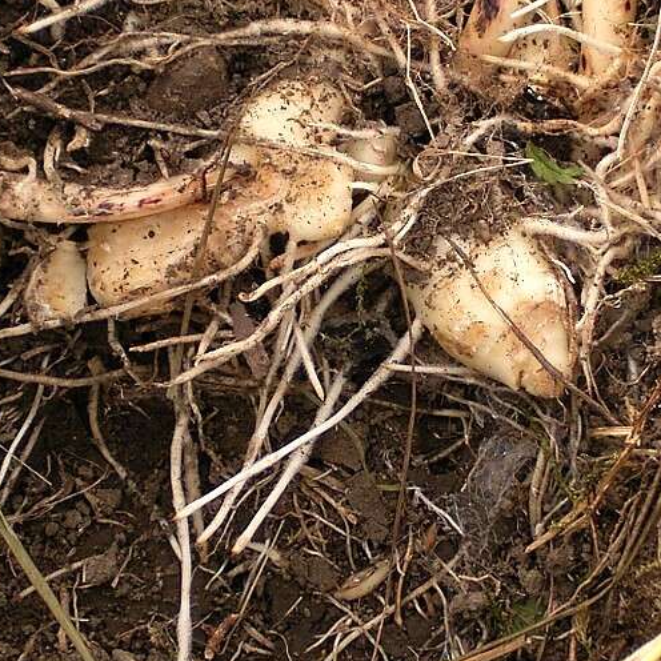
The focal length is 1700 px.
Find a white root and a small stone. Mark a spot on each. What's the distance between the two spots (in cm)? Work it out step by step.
White root: pixel (239, 208), depth ≈ 27.5 cm
Small stone: pixel (191, 84), depth ≈ 27.8 cm
Difference across the image ≈ 2.2 cm
Depth difference = 27.8 - 27.5 = 0.3 cm
Distance = sqrt(difference across the image^2 + depth difference^2) = sqrt(2.2^2 + 0.3^2) = 2.2 cm
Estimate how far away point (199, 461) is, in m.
0.29
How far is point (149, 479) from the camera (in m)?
0.29
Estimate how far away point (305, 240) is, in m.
0.28
